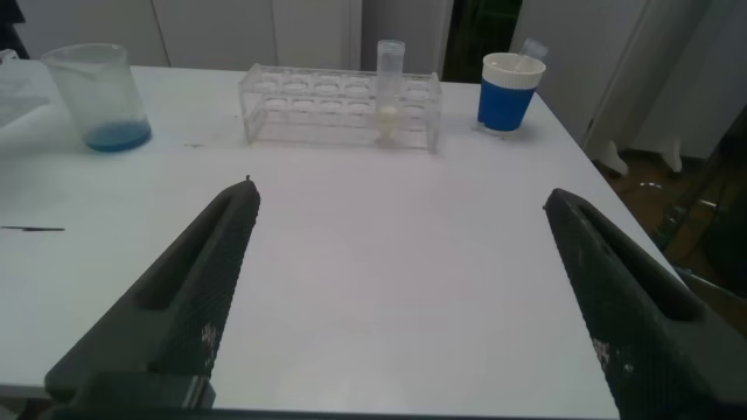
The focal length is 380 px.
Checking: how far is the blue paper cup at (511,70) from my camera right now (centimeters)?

50.0 cm

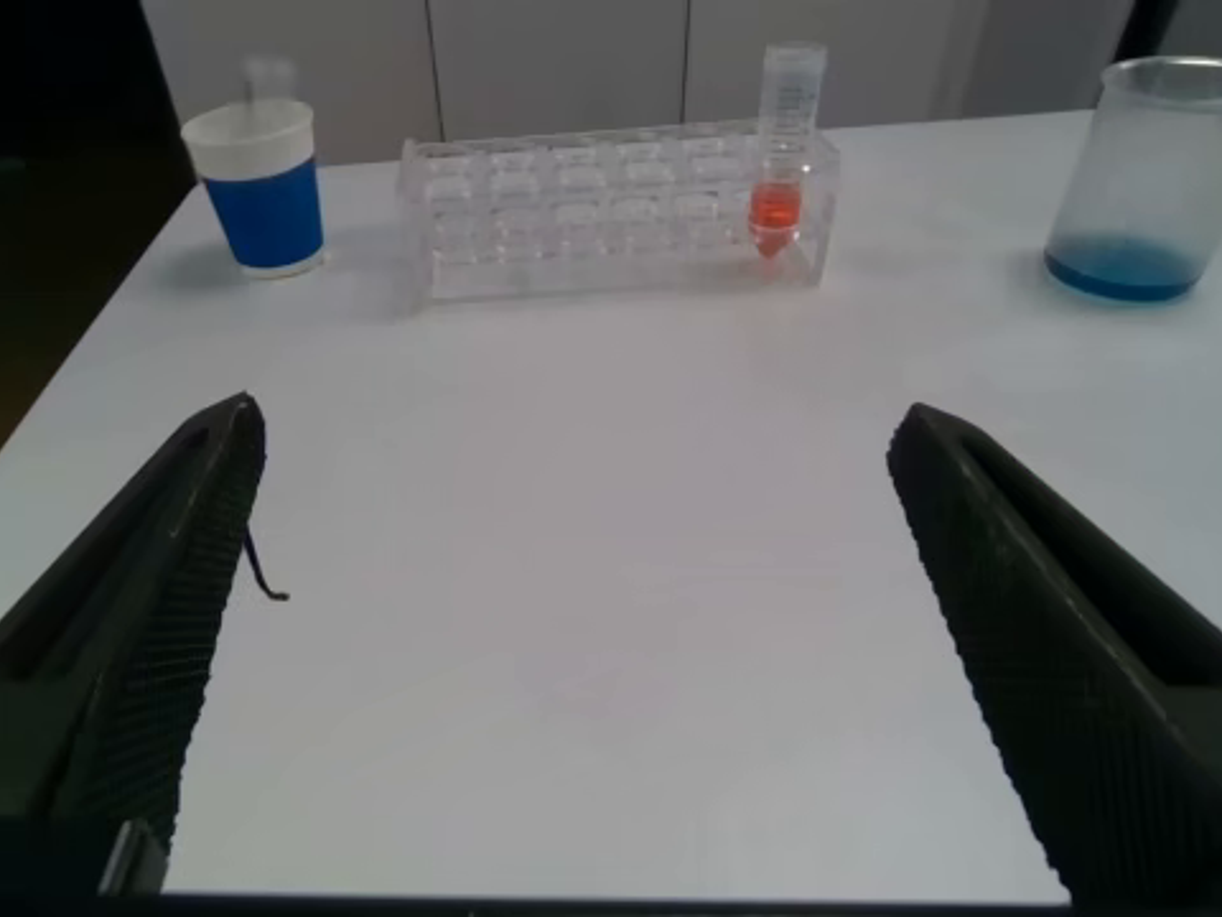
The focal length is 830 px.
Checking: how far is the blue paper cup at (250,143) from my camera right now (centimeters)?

46.7 cm

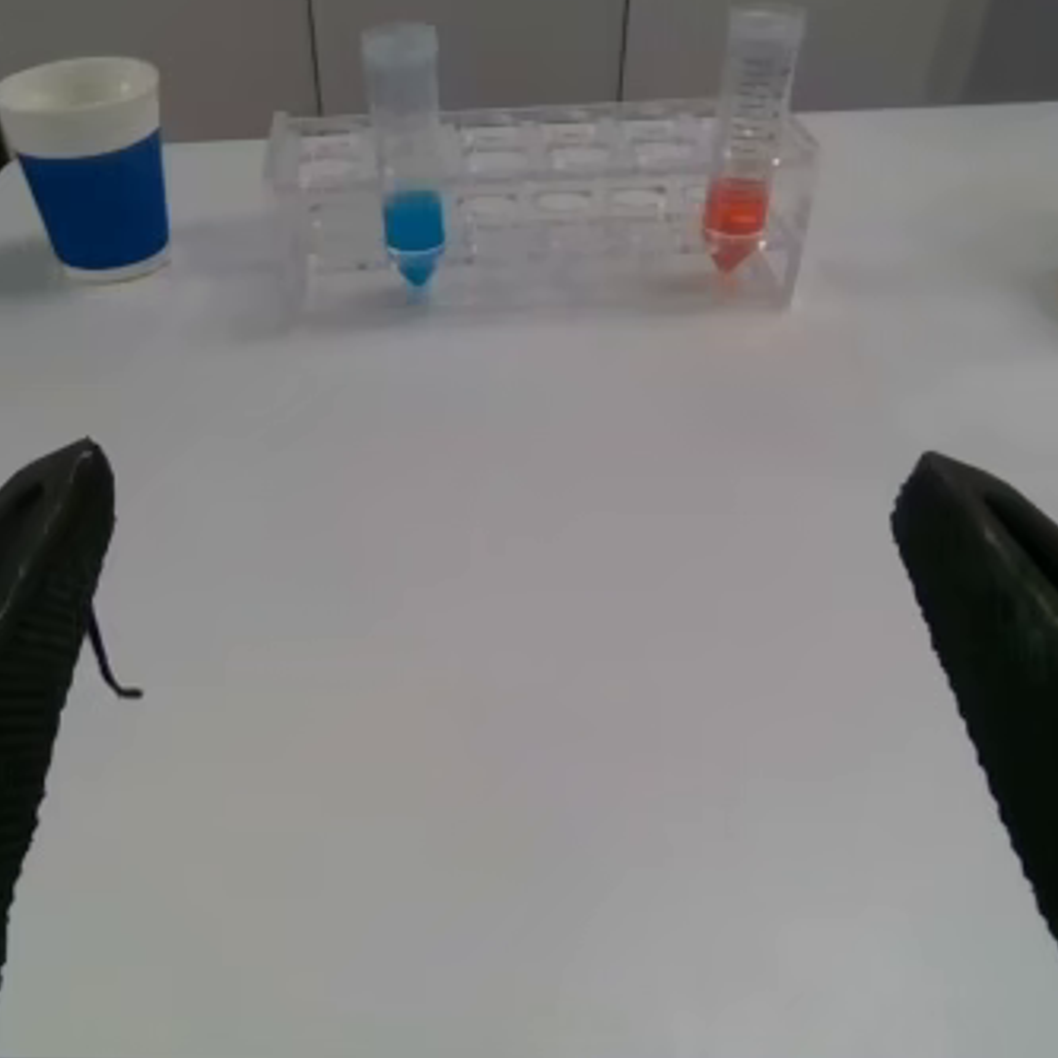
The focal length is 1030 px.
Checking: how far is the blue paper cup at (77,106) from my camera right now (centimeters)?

45.5 cm

